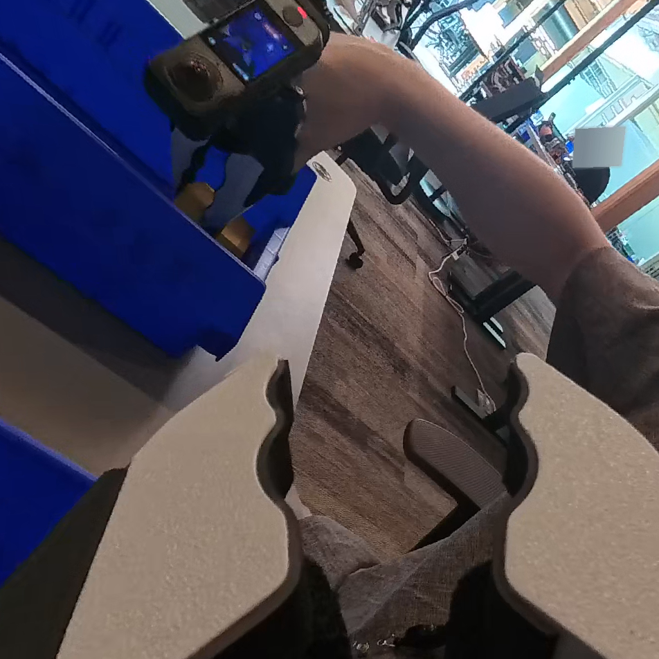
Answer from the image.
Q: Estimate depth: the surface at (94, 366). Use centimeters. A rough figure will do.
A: 36
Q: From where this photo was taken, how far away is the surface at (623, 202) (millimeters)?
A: 4166
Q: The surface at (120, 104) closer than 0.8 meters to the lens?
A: yep
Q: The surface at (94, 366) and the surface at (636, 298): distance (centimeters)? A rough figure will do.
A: 41
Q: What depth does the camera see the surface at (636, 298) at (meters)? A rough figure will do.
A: 0.45
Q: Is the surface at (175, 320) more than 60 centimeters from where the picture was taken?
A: nope
